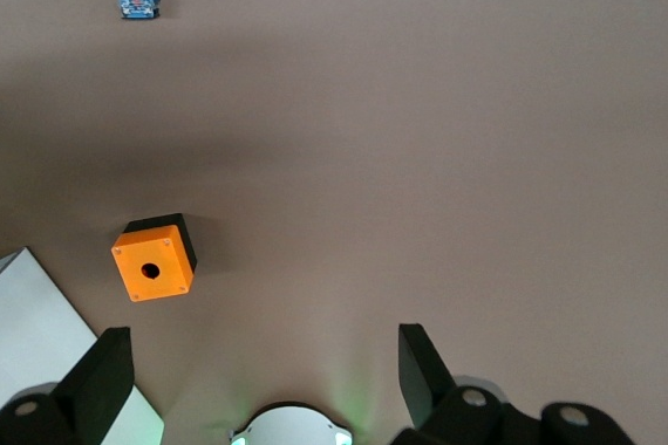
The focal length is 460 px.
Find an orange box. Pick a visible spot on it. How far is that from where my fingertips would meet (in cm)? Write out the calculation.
Where the fingertips would meet: at (265, 333), depth ≈ 16.4 cm
Orange box: at (154, 253), depth ≈ 52.7 cm
Ahead = object depth - fingertip depth = 52.7 - 16.4 = 36.3 cm
Right of the fingertips ≈ -15.4 cm
Down from the fingertips ≈ 4.0 cm
Distance = √(ahead² + right² + down²) = √(36.3² + (-15.4)² + 4.0²) = 39.6 cm
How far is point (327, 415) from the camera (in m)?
0.716
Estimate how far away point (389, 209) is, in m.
0.582
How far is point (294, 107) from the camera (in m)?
0.530
